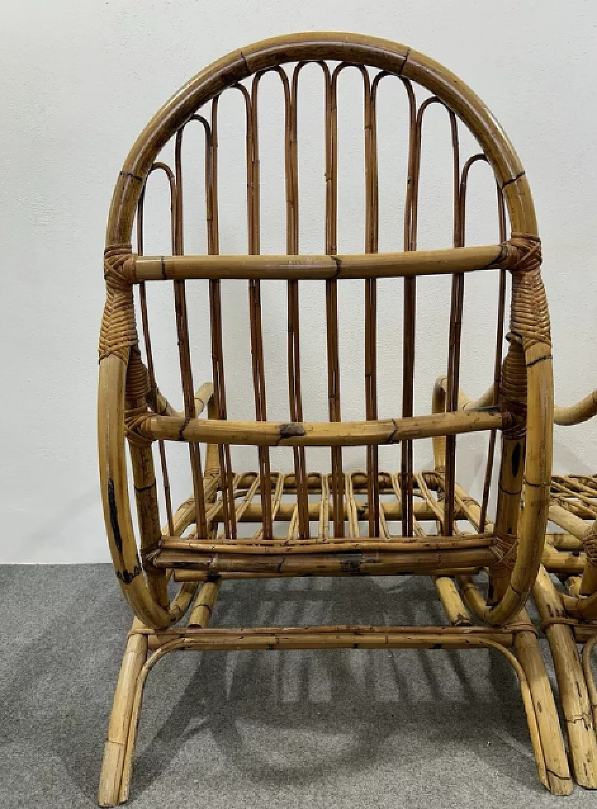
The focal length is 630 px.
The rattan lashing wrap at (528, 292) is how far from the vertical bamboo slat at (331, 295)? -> It's about 24.9 cm.
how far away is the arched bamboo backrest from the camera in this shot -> Roughly 77.6 cm.
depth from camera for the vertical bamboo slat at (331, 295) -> The vertical bamboo slat at (331, 295) sits about 84.1 cm away.
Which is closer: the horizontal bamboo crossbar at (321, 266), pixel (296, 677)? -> Should be the horizontal bamboo crossbar at (321, 266).
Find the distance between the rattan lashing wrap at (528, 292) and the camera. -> 79.5 cm from the camera.
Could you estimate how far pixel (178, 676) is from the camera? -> Around 113.9 cm.
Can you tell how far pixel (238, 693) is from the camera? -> Pixel (238, 693) sits about 109.3 cm away.
